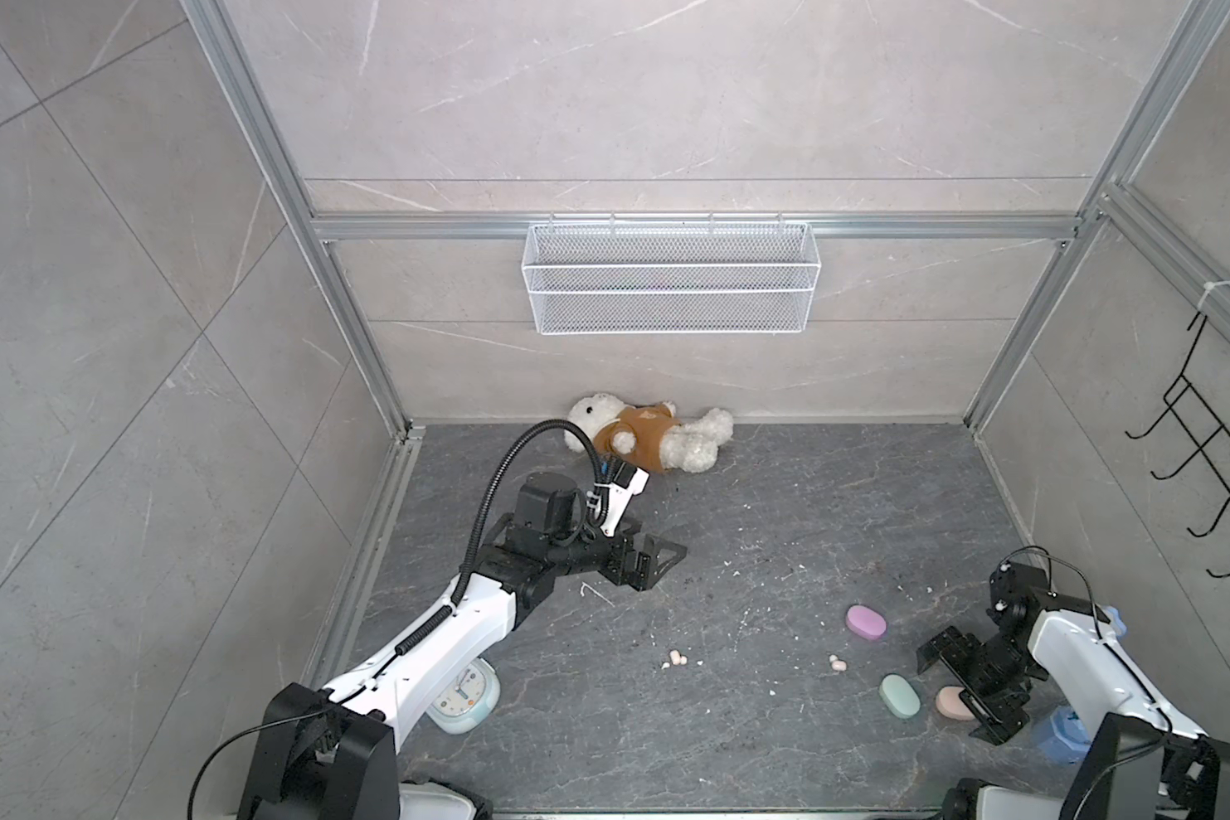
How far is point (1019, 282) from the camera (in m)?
1.037
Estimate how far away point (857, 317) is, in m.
1.087
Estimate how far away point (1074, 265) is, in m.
0.975
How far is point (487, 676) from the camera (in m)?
0.864
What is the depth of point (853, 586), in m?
0.999
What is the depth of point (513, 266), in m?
0.868
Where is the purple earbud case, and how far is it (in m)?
(862, 620), 0.934 m
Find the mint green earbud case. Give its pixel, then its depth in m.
(896, 694), 0.861 m
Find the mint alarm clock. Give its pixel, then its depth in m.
(464, 706), 0.843 m
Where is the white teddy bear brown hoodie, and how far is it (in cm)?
(651, 436), 108.3 cm
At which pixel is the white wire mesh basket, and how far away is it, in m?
(589, 286), 1.025 m
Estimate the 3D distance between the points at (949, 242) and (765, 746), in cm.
83.2
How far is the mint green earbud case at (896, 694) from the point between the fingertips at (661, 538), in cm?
40.8
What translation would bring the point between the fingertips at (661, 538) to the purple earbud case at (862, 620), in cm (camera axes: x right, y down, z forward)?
31.2, 14.0, 12.0
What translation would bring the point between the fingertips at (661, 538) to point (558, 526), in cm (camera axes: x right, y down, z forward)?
-11.3, -2.9, -14.8
